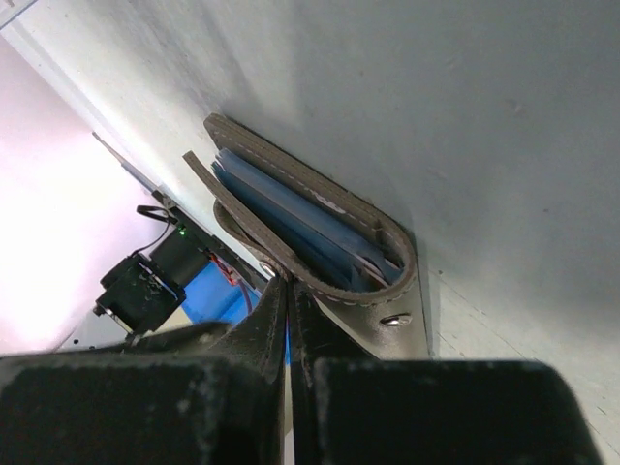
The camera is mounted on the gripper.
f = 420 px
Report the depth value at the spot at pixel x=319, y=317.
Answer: 4.0 inches or so.
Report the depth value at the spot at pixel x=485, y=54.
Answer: 1.5 inches or so.
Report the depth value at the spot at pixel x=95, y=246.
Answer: 30.6 inches or so.
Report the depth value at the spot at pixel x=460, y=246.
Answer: 2.8 inches or so.
